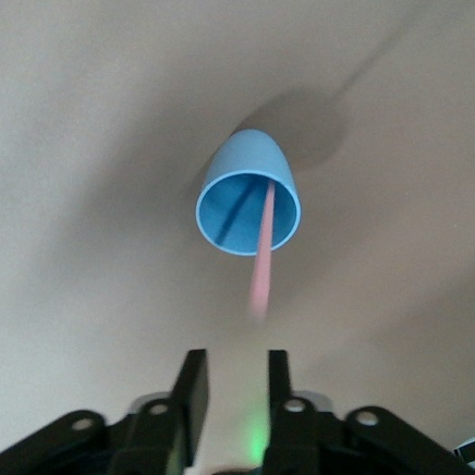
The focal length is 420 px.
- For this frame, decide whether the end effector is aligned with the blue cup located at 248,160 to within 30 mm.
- No
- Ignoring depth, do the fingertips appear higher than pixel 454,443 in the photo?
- Yes
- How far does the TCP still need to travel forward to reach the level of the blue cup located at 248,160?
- 149 mm
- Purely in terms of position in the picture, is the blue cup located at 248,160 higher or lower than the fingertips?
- Higher
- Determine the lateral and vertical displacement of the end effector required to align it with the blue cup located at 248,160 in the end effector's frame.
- Right: 1 mm and up: 84 mm
